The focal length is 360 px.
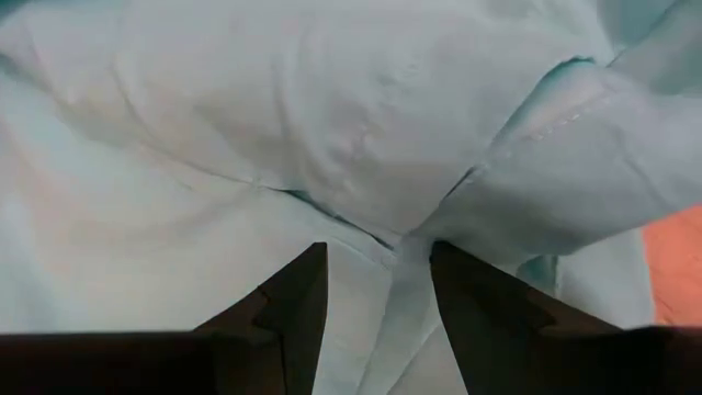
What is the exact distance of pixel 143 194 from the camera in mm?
174

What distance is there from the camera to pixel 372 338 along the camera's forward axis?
0.433ft

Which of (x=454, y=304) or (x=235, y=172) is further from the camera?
(x=235, y=172)

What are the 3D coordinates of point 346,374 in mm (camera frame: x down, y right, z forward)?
(67, -2, 136)

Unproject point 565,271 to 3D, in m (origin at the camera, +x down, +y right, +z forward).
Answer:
(0.021, 0.063, 0.104)

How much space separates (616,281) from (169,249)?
176mm

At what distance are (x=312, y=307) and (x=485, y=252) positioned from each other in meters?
0.06

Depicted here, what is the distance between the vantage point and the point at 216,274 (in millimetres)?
162

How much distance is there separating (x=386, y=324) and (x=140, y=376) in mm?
105

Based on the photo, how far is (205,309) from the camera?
0.534 feet

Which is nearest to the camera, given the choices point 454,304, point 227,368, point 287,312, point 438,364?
point 227,368

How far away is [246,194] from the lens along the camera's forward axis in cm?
15.7

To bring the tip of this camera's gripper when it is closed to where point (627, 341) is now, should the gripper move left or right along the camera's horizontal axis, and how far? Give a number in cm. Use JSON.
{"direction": "right", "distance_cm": 2.2}

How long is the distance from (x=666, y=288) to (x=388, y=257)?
0.08 m

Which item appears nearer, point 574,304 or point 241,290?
point 574,304

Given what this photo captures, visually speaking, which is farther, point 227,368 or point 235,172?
point 235,172

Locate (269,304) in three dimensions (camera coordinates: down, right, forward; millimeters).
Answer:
(19, -15, 64)

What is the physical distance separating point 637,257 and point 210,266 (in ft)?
0.52

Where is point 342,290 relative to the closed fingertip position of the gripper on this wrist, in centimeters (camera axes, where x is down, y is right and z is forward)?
(1.6, -1.4, 2.7)

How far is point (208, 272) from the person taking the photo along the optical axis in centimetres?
16.3

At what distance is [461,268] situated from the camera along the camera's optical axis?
8.4 cm

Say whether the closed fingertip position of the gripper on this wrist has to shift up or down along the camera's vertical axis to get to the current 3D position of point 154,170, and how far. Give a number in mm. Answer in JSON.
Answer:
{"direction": "up", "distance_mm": 33}

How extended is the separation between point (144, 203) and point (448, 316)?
0.502 ft

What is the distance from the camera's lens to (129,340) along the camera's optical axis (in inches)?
1.31

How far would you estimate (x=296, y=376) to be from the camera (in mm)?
65

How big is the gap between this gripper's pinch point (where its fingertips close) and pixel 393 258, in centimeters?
2.0

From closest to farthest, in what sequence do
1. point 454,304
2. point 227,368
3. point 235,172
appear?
point 227,368 → point 454,304 → point 235,172
